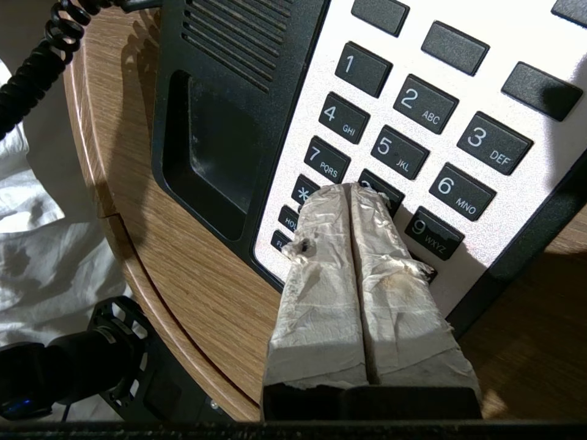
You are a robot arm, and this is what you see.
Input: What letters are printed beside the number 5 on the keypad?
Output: JKL
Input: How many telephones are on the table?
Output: One
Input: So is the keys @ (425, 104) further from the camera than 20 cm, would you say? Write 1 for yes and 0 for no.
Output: 0
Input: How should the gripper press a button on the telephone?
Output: Close the fingertips and push gently straight down on the middle of just one button.
